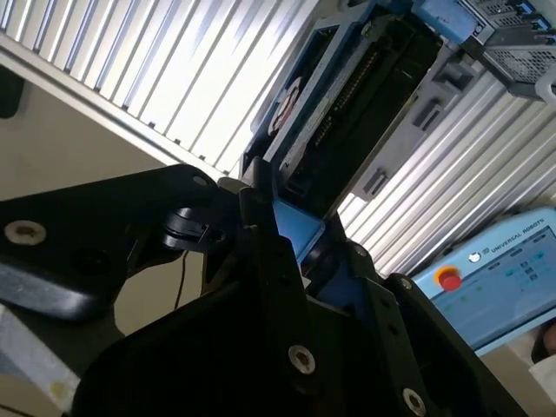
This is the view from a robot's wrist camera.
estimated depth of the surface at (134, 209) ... 3.4 inches
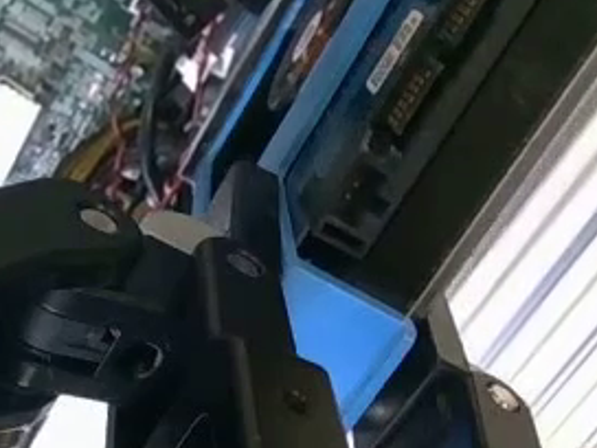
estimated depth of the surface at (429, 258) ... 5.1 inches
